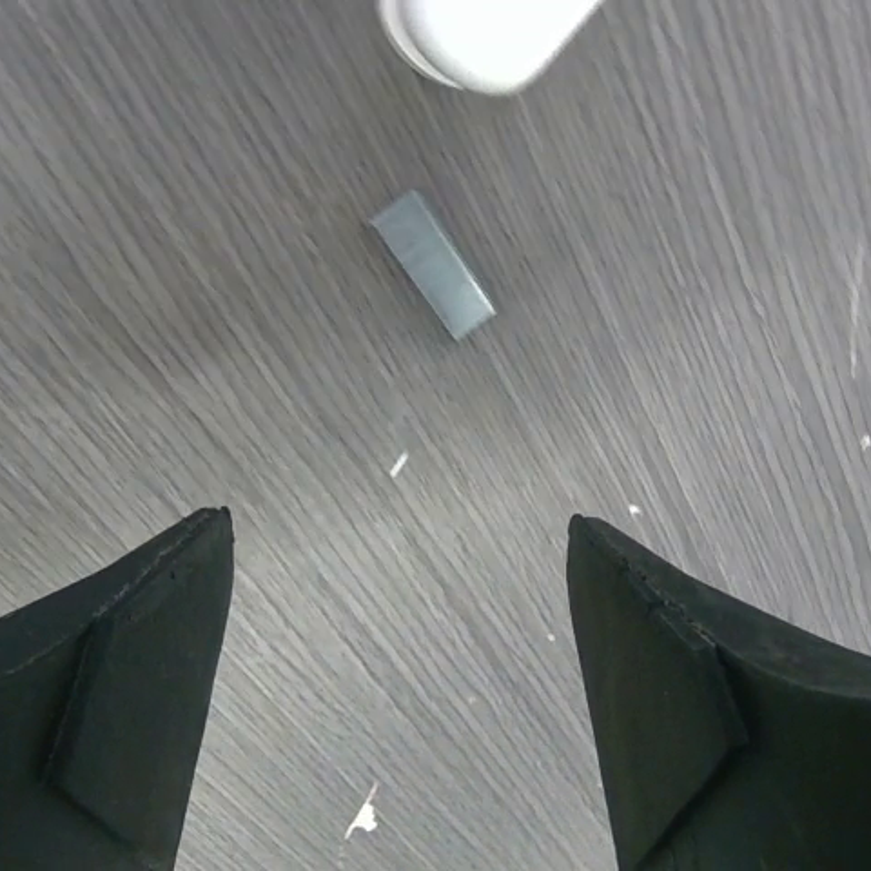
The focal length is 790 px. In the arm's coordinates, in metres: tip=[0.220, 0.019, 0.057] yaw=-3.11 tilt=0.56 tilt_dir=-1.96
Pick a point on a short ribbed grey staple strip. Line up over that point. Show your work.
Short ribbed grey staple strip: at (407, 225)
Going straight down, the gripper lands at: (351, 445)
Error right in the image ≈ 0.014 m
Error up in the image ≈ 0.052 m
Image right, in the arm's axes = (cos(yaw), sin(yaw)) = (cos(-3.11), sin(-3.11)) = (-1.000, -0.032)
Image up, in the arm's axes = (-sin(yaw), cos(yaw)) = (0.032, -1.000)
Move = error right * image right + error up * image up = 0.014 * (-1.000, -0.032) + 0.052 * (0.032, -1.000) = (-0.012, -0.052) m
Goal = tip + move = (0.220, 0.019) + (-0.012, -0.052) = (0.208, -0.033) m
Length of the move = sqrt((-0.012)^2 + (-0.052)^2) = 0.053 m
Already lined up (within 0.02 m)? 0.053 >= 0.02, so no
